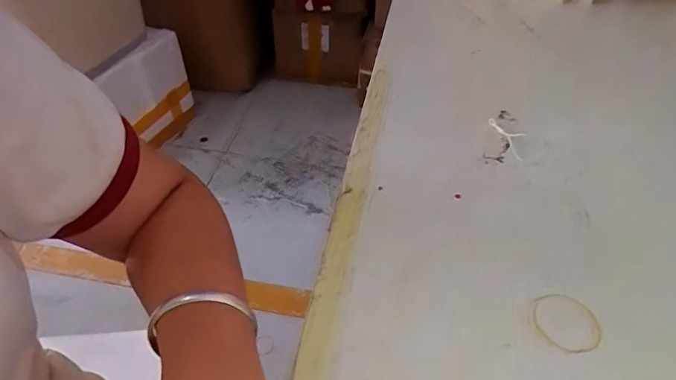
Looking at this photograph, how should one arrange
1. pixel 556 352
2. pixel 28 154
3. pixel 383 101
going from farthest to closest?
pixel 383 101 > pixel 556 352 > pixel 28 154

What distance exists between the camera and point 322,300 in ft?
0.867

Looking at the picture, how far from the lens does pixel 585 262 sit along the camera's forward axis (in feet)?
0.929

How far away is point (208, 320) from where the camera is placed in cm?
23.1

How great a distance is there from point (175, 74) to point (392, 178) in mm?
1209

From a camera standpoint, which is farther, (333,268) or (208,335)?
(333,268)

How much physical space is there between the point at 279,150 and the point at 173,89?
0.378m

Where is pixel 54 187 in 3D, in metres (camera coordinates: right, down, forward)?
(-0.144, -0.001, 0.236)

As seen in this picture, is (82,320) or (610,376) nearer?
(610,376)

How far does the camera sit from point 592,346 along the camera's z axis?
0.805 feet

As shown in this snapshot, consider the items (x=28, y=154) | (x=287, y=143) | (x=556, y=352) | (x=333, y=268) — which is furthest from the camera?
(x=287, y=143)

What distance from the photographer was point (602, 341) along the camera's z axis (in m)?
0.247

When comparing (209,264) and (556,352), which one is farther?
(209,264)

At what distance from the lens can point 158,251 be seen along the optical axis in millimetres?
296

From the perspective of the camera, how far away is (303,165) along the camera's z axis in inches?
55.28

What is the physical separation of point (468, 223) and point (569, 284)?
0.251 feet

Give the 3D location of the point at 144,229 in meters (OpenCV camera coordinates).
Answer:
(-0.125, 0.026, 0.300)

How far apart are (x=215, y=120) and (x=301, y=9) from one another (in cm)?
47.9

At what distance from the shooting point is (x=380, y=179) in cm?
33.2

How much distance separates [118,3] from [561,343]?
1.365 meters

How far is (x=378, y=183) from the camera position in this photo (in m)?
0.330

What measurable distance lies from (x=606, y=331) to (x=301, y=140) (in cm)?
130.0

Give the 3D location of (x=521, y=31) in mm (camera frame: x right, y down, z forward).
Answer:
(208, -180, 528)
